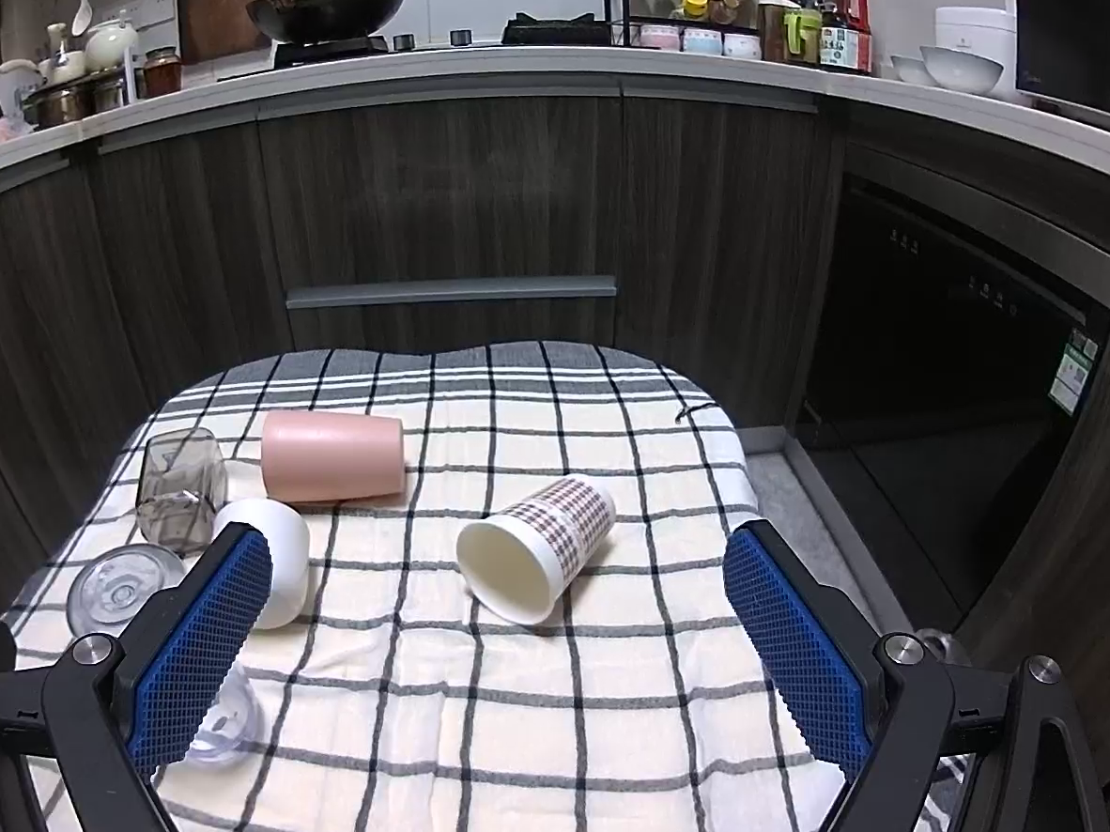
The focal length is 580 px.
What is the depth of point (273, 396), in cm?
57.9
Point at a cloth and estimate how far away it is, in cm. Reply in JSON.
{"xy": [449, 773], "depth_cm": 24.1}
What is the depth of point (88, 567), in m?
0.21
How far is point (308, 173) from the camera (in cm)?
87.5
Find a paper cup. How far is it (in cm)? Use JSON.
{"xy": [522, 557], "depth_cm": 31.0}
